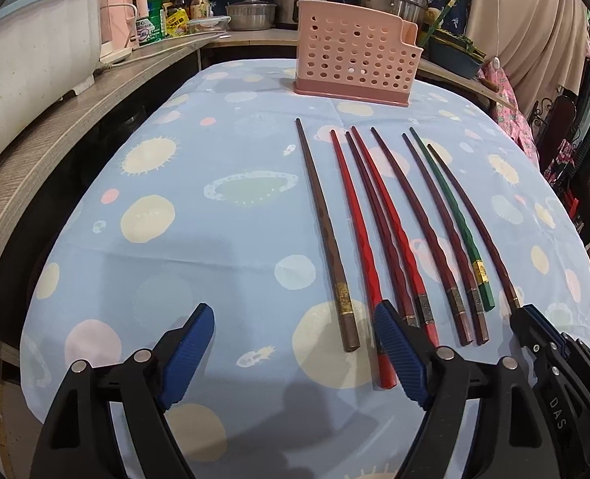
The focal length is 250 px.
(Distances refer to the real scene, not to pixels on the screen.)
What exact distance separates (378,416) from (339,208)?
14.1cm

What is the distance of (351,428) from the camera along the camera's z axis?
95 mm

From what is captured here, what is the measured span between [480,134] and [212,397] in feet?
1.615

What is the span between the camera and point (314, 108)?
282 mm

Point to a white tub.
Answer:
[29,51]

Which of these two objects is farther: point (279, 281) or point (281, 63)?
point (281, 63)

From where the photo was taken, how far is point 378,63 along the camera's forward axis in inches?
10.74

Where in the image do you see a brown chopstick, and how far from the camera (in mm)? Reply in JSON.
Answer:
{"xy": [324, 233], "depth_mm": 165}

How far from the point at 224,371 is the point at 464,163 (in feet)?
1.043

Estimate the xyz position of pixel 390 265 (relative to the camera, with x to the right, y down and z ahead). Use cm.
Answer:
(6.2, 1.7, 15.2)

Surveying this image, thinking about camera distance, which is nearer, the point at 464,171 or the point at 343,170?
the point at 343,170

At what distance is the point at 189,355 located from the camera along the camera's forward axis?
0.082 metres

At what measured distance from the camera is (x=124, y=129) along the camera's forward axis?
1.277 feet

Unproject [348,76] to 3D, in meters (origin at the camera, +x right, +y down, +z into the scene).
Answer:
(0.077, -0.230, 0.292)

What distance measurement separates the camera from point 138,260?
0.144 metres

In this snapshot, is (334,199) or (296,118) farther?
(296,118)

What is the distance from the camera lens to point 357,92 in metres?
0.310

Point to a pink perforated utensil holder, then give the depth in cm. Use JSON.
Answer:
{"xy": [357, 69], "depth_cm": 28.0}

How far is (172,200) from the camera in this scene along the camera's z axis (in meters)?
0.176

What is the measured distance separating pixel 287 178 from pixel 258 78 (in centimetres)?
27.4
